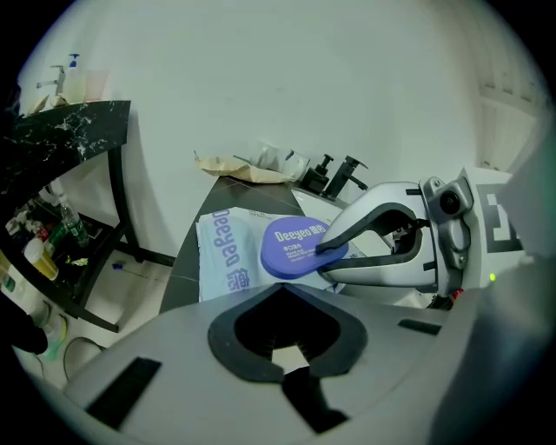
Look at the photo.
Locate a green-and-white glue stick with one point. not in this picture
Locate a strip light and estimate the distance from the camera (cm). not in this picture
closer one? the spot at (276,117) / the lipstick not in the image
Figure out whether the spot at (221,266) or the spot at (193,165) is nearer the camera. spot at (221,266)
